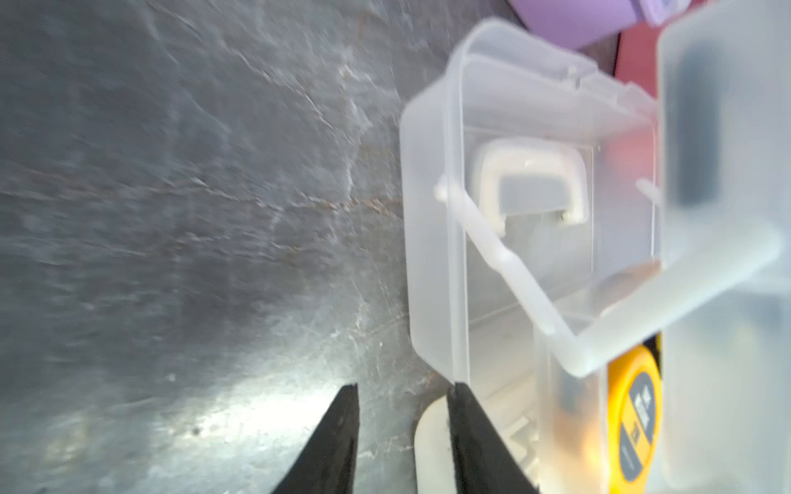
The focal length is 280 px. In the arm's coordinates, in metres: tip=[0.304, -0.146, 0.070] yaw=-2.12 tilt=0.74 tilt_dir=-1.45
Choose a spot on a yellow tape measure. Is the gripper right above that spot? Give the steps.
Yellow tape measure: pixel (637, 411)
Where the gripper would land: (335, 347)
Gap right in the image ≈ 0.082 m
Gap up in the image ≈ -0.011 m
Image right, in the arm's axes = (cos(yaw), sin(yaw)) = (cos(-2.12), sin(-2.12)) = (-0.522, -0.853)
Image up, in the arm's axes = (-sin(yaw), cos(yaw)) = (0.853, -0.522)
Move = gap right × image right + gap up × image up = 0.082 × (-0.522, -0.853) + (-0.011) × (0.853, -0.522) = (-0.052, -0.064) m
Goal = tip + move = (0.304, -0.146) + (-0.052, -0.064) = (0.252, -0.210) m
Length of the move = √((-0.052)² + (-0.064)²) = 0.082 m
Lined up (within 0.02 m)? 0.082 ≥ 0.02, so no
